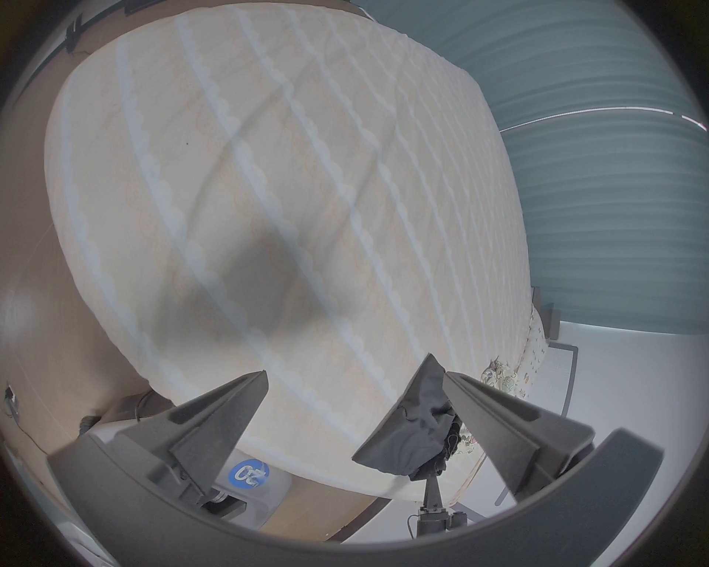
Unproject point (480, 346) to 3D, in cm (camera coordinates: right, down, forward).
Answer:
(35.2, 17.5, 45.5)

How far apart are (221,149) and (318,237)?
0.119m

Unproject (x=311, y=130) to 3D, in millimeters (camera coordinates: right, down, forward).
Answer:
(-44, -161, 166)

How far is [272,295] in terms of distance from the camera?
158 mm

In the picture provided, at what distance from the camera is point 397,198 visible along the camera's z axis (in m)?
0.239

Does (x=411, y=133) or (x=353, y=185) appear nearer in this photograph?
(x=353, y=185)

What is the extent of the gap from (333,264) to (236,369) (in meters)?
0.133

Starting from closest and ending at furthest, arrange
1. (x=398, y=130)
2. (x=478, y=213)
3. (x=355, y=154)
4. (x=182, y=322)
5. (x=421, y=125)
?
(x=182, y=322) < (x=355, y=154) < (x=398, y=130) < (x=421, y=125) < (x=478, y=213)

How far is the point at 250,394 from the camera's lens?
7.1cm

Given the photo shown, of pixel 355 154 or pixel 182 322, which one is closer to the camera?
pixel 182 322

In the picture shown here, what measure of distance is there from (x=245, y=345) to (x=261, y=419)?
0.263 ft

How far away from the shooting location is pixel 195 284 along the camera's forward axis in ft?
0.398

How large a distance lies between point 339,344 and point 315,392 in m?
0.058

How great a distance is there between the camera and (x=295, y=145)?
0.522 feet

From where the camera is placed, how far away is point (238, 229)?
13.8 centimetres

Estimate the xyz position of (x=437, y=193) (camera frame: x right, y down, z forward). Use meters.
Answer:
(0.142, -0.153, 0.291)

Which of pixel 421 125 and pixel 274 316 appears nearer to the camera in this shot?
pixel 274 316

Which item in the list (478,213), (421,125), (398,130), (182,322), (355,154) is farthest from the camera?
(478,213)

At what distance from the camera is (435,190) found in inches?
11.36

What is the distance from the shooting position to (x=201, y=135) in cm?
10.8

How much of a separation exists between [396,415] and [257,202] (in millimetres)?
320

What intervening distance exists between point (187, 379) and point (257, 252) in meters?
0.124

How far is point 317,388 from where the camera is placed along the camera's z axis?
0.186m
